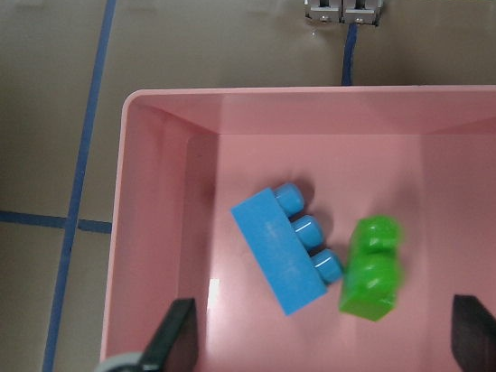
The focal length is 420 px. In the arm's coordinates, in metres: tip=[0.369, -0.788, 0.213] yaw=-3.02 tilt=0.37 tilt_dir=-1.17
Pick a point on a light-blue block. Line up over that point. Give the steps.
Light-blue block: at (284, 251)
Going straight down, the gripper lands at: (332, 280)
Gap right in the picture ≈ -0.038 m
Gap up in the picture ≈ 0.023 m
Picture right, in the arm's axes = (cos(yaw), sin(yaw)) = (cos(-3.02), sin(-3.02)) = (-0.993, -0.121)
Picture up, in the arm's axes = (-sin(yaw), cos(yaw)) = (0.121, -0.993)
Move = gap right * picture right + gap up * picture up = -0.038 * (-0.993, -0.121) + 0.023 * (0.121, -0.993) = (0.041, -0.018) m
New position = tip + move = (0.369, -0.788) + (0.041, -0.018) = (0.410, -0.806) m
Length of the move = sqrt(0.041^2 + (-0.018)^2) = 0.045 m
Lined up before the move (within 0.02 m)? 0.045 >= 0.02, so no
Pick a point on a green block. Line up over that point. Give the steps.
Green block: at (369, 268)
Going straight down, the gripper lands at: (332, 280)
Gap right in the picture ≈ 0.027 m
Gap up in the picture ≈ 0.009 m
Picture right, in the arm's axes = (cos(yaw), sin(yaw)) = (cos(-3.02), sin(-3.02)) = (-0.993, -0.121)
Picture up, in the arm's axes = (-sin(yaw), cos(yaw)) = (0.121, -0.993)
Move = gap right * picture right + gap up * picture up = 0.027 * (-0.993, -0.121) + 0.009 * (0.121, -0.993) = (-0.026, -0.012) m
New position = tip + move = (0.369, -0.788) + (-0.026, -0.012) = (0.343, -0.800) m
Length of the move = sqrt((-0.026)^2 + (-0.012)^2) = 0.029 m
Lined up before the move (within 0.02 m)? 0.029 >= 0.02, so no
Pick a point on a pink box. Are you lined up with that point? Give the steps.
Pink box: at (153, 228)
Going straight down, the gripper lands at: (332, 280)
Gap right in the picture ≈ -0.139 m
Gap up in the picture ≈ 0.042 m
Picture right, in the arm's axes = (cos(yaw), sin(yaw)) = (cos(-3.02), sin(-3.02)) = (-0.993, -0.121)
Picture up, in the arm's axes = (-sin(yaw), cos(yaw)) = (0.121, -0.993)
Move = gap right * picture right + gap up * picture up = -0.139 * (-0.993, -0.121) + 0.042 * (0.121, -0.993) = (0.143, -0.025) m
New position = tip + move = (0.369, -0.788) + (0.143, -0.025) = (0.512, -0.813) m
Length of the move = sqrt(0.143^2 + (-0.025)^2) = 0.145 m
Lined up (within 0.02 m)? 0.145 >= 0.02, so no
